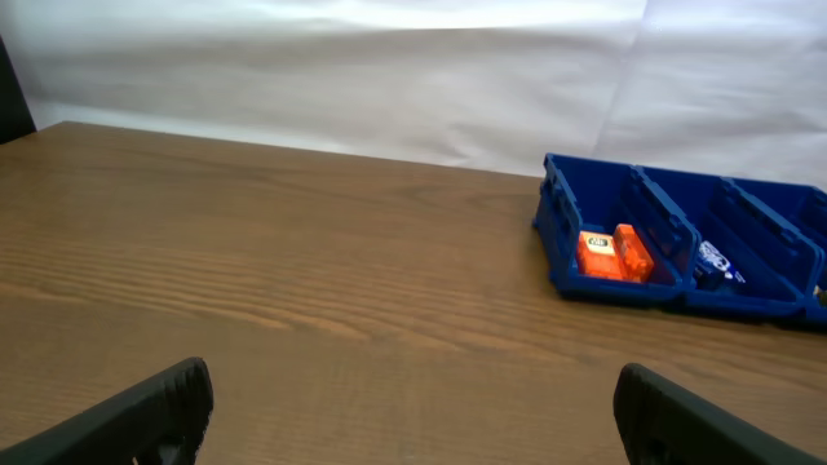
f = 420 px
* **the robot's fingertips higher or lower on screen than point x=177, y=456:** higher
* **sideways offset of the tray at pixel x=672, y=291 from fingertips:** 8.4 inches right
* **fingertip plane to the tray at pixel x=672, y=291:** 9.4 inches
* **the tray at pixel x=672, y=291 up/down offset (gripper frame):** 5.0 inches down
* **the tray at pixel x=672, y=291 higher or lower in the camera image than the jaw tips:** higher
